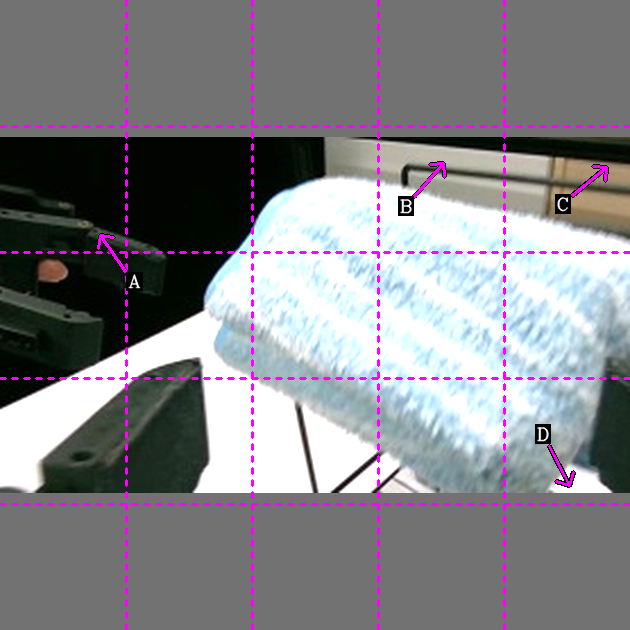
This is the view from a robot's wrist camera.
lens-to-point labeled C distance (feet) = 4.0
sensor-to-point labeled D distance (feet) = 1.3
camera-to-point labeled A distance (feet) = 0.9
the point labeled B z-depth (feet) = 5.0
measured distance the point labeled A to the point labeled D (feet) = 1.3
